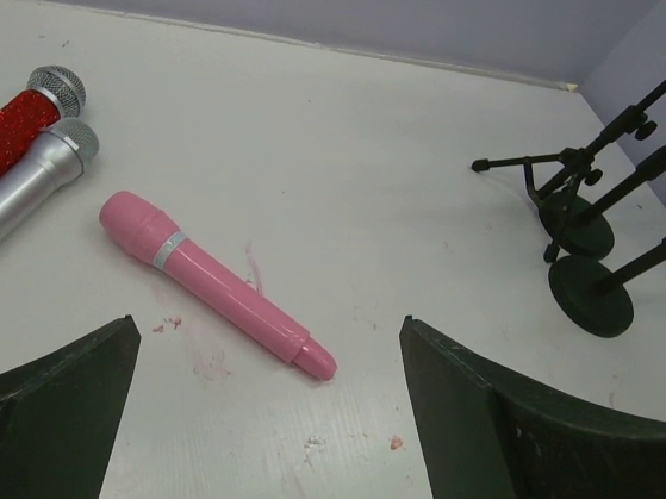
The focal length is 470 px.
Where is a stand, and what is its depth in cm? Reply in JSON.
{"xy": [590, 293], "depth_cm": 54.8}
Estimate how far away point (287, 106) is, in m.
0.580
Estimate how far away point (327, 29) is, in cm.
68.0
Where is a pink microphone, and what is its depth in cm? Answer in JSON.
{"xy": [139, 228], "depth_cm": 37.4}
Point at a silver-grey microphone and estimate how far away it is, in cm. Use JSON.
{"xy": [58, 156], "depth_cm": 38.9}
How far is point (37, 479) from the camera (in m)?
0.092
